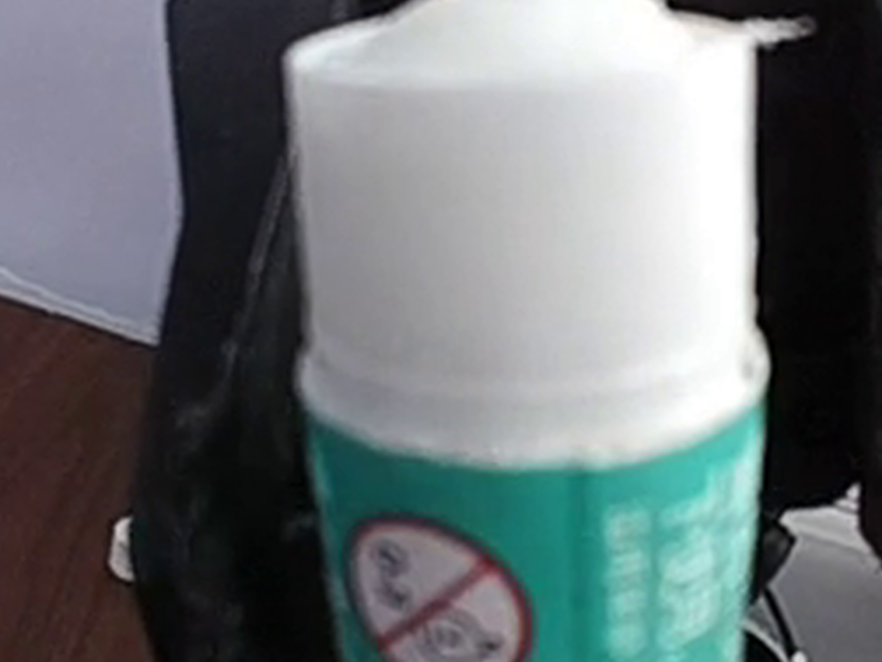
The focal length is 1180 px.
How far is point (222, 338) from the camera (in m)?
0.072
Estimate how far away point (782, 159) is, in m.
0.124
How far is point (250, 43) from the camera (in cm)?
10.1
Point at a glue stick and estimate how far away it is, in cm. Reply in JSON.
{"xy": [523, 148], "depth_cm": 4.5}
